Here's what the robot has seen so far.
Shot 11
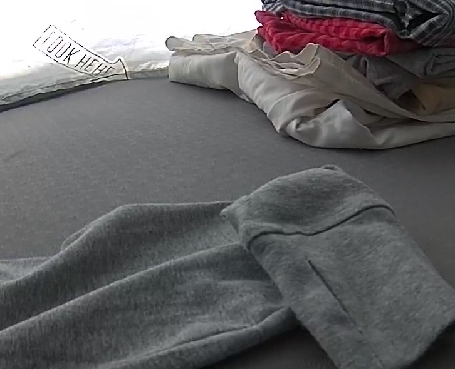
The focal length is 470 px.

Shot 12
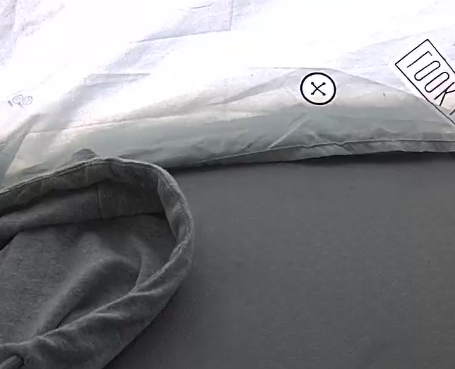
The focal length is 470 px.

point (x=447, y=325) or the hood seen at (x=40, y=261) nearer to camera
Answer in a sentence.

Looking at point (x=447, y=325) and the hood seen at (x=40, y=261), the camera sits closer to point (x=447, y=325).

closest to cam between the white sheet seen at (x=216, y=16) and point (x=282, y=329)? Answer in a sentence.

Weighing the white sheet seen at (x=216, y=16) against point (x=282, y=329) for camera distance, the nearer is point (x=282, y=329).

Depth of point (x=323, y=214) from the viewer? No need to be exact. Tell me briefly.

The range from the camera to point (x=323, y=214) is 310 mm.

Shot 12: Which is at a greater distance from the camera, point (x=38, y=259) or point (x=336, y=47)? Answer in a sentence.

Out of point (x=38, y=259) and point (x=336, y=47), the one further from the camera is point (x=336, y=47).

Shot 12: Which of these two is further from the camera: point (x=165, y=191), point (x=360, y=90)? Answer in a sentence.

In terms of distance to the camera, between point (x=165, y=191) and point (x=360, y=90) the larger belongs to point (x=360, y=90).

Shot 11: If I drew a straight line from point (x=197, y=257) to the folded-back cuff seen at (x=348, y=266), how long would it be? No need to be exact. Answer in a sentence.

distance from point (x=197, y=257) to the folded-back cuff seen at (x=348, y=266) is roughly 67 mm

